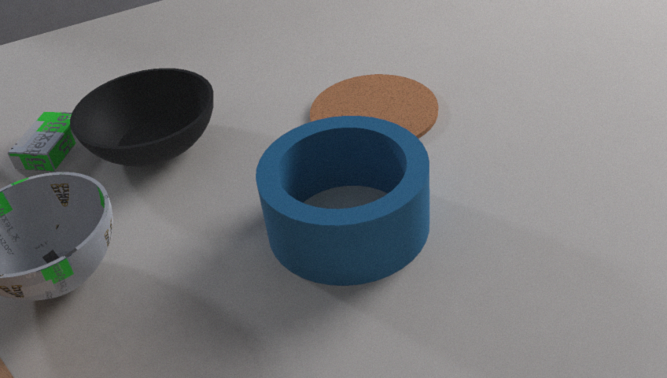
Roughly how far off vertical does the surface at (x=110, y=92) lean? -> 16 degrees
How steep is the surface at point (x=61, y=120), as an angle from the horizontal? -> 0 degrees
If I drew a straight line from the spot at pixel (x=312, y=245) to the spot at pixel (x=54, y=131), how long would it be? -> 25.3 cm
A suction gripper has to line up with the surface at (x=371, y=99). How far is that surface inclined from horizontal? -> 0 degrees
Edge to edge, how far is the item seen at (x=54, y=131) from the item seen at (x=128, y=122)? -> 1.8 cm
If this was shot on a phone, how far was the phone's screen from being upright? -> 40 degrees
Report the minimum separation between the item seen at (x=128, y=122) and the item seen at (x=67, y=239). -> 4.0 cm
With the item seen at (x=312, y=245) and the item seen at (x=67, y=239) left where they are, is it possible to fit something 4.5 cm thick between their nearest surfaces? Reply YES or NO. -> YES
